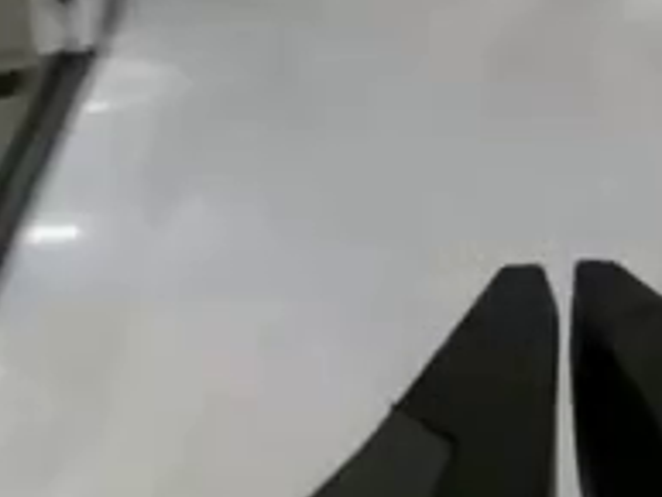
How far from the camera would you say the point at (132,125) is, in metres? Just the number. 0.349
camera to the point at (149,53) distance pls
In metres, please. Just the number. 0.373
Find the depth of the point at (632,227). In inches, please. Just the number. 10.5
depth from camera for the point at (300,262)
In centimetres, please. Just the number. 29.0
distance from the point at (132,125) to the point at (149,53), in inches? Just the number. 1.4
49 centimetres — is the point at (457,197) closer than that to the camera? yes
